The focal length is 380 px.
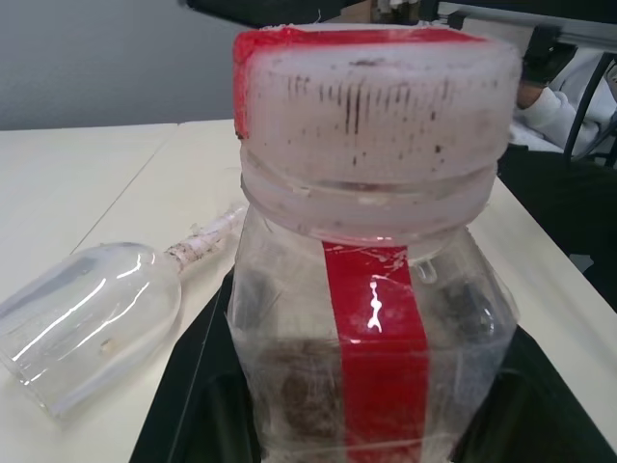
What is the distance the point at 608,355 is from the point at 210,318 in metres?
0.27

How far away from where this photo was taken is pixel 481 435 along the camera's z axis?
64 millimetres

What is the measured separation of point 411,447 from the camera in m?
0.06

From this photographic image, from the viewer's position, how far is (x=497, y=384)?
6.1cm

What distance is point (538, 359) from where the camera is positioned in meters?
0.06

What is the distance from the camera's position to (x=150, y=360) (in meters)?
0.23

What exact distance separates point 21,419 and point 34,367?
0.04 meters

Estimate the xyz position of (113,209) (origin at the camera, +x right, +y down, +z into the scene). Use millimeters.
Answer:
(-202, -24, 397)

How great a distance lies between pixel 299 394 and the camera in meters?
0.06

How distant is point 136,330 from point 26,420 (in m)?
0.07

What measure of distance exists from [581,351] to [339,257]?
25.7cm

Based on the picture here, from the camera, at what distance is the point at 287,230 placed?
0.06m

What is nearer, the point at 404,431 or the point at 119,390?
the point at 404,431

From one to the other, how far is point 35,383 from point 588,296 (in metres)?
0.35

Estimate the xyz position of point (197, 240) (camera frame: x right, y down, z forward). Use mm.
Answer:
(-75, 6, 261)

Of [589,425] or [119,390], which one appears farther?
[119,390]

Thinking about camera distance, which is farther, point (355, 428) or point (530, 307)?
point (530, 307)

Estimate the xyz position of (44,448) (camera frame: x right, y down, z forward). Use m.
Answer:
(-0.133, 0.110, 0.191)

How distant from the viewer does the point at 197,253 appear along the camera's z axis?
25.7 cm

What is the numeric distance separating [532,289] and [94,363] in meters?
0.30

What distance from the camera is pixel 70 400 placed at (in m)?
0.20
